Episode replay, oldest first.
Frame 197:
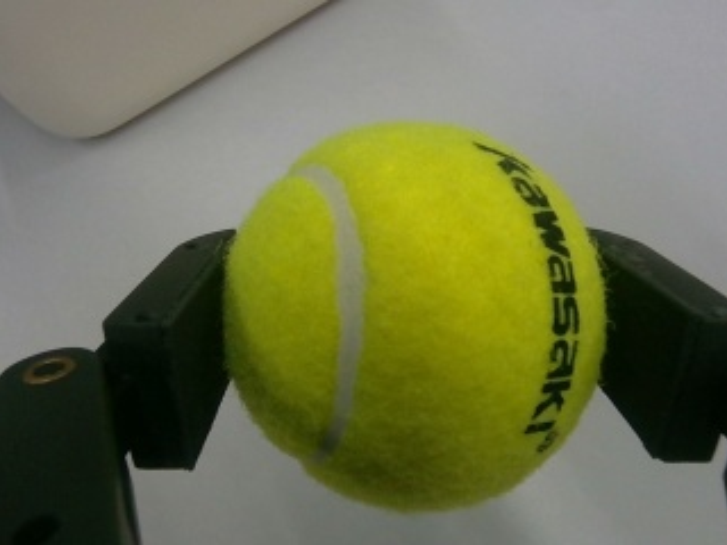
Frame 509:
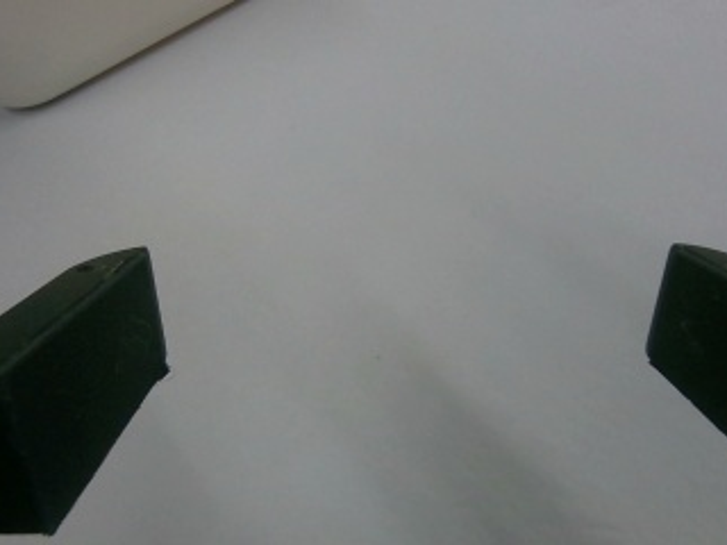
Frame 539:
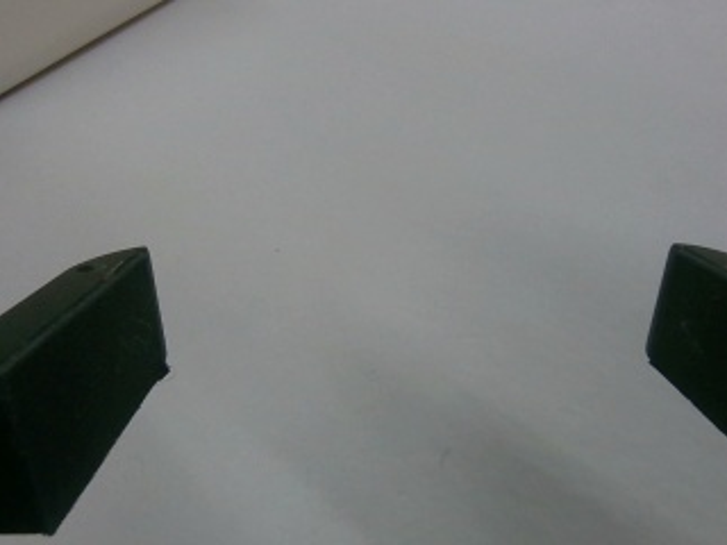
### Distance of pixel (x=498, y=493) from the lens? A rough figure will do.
128 millimetres

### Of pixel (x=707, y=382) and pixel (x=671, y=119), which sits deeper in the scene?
pixel (x=671, y=119)

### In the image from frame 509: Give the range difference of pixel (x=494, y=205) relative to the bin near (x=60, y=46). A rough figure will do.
-65 millimetres

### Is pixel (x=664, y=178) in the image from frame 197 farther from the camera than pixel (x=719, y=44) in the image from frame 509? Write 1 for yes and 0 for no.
0

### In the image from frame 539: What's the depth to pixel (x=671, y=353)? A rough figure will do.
85 millimetres

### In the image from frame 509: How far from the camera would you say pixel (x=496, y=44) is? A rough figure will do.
279 millimetres

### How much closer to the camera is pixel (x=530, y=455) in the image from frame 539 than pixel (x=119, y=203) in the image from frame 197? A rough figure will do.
119 millimetres

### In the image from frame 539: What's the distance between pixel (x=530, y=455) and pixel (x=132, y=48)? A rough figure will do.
357 millimetres

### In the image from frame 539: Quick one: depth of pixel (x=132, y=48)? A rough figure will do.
341 millimetres

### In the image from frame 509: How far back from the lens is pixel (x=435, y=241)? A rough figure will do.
200 millimetres

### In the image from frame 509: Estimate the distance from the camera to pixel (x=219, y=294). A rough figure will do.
198 millimetres

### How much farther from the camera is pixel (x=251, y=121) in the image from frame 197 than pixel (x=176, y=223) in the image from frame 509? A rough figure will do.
38 millimetres

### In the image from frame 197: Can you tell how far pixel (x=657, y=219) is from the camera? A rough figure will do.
211 millimetres

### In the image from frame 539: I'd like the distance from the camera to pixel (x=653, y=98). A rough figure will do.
218 millimetres

